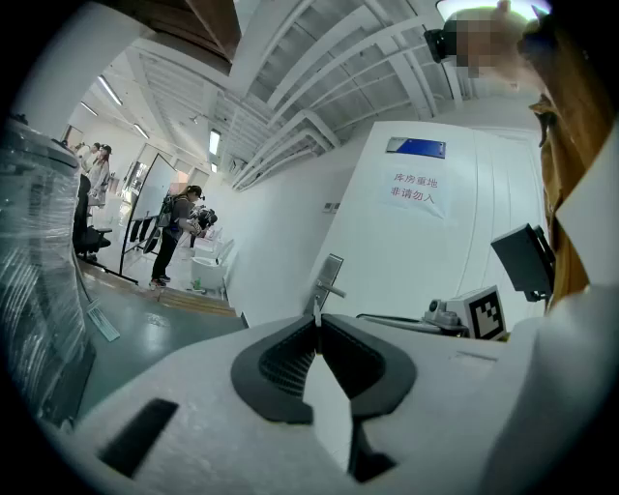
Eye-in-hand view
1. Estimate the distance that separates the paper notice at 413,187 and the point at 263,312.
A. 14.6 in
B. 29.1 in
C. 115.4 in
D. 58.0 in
D
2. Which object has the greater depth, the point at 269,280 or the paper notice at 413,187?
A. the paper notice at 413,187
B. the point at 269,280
B
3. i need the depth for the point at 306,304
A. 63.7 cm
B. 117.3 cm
A
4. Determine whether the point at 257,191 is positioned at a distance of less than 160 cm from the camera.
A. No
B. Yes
A
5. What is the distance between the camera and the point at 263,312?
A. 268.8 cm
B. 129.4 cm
B
